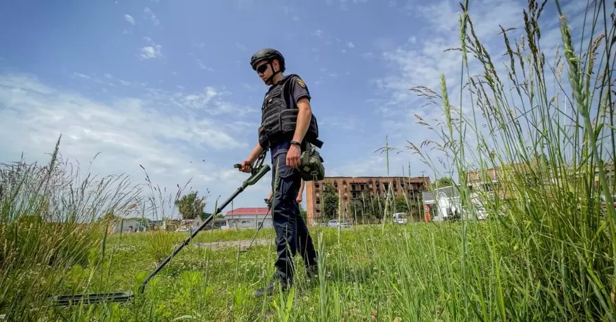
(1) please estimate depth for the man at pixel <285, 162>
I need it in metres. A rough figure will do. Answer in JSON.
Solution: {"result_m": 2.8}
(2) dist the dark trousers at pixel <288, 218> to the man at pixel <285, 162>? I need it in metres. A rough figure will do. Answer in JSON.
Solution: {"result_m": 0.4}
(3) Is the dark trousers out past 4 meters from the camera? Answer in JSON.
Solution: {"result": false}
(4) how far is point <280, 129> from the utility pouch at pixel <311, 164> in real life
I need it in metres. A rough figure will do. Answer in JSON.
Solution: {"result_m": 0.4}
(5) Please estimate how far point <356, 208> lies from point <284, 93>. I need it in metres. A rough figure will do. Answer in JSON.
Solution: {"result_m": 1.2}
(6) How far off is the utility pouch at pixel <311, 164> from whoever took this picture? I need it in metres. A rough figure will do. Answer in JSON.
Solution: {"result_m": 2.8}
